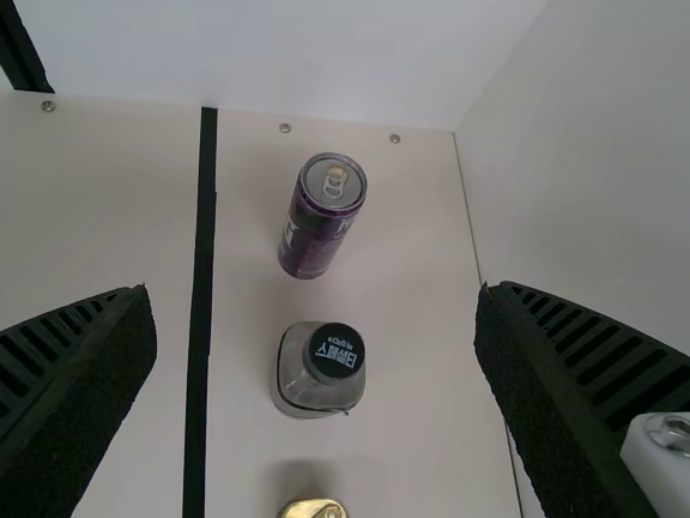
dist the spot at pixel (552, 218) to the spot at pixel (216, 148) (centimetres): 36.7
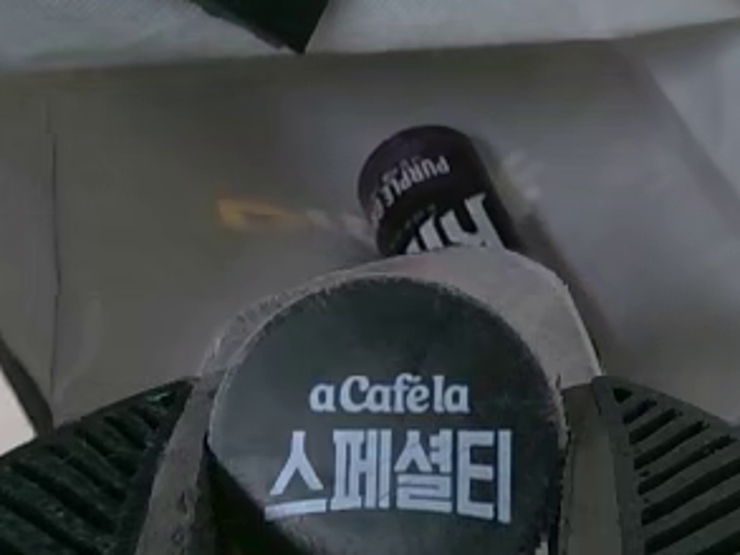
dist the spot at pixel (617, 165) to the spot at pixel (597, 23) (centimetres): 18.5
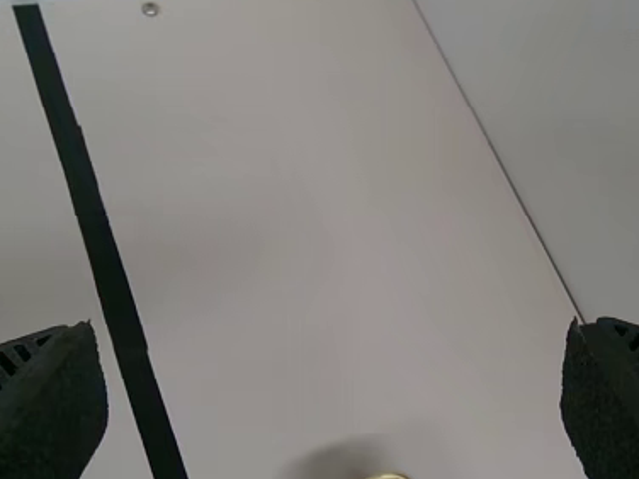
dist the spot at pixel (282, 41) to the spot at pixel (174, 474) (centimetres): 35.1
